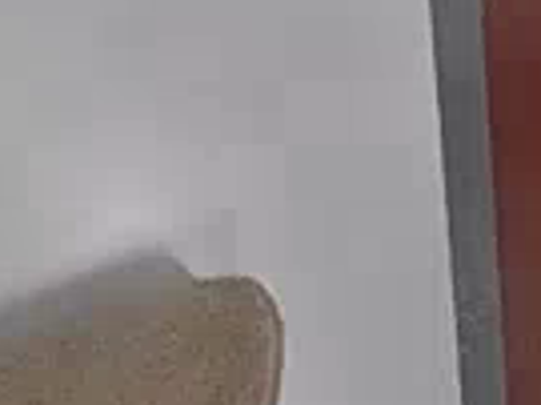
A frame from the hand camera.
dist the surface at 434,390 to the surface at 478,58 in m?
Somewhere around 1.807m.
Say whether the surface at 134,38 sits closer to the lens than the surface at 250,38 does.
Yes.
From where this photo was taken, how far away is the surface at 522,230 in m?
Its depth is about 2.569m.
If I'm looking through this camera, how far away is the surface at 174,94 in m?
Approximately 0.376m.
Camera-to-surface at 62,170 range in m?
The surface at 62,170 sits about 0.335m away.
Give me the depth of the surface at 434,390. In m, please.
The camera is 0.584m from the surface at 434,390.
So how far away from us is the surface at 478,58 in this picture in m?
The depth is 2.278m.
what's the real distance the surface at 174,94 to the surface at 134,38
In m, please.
0.033m
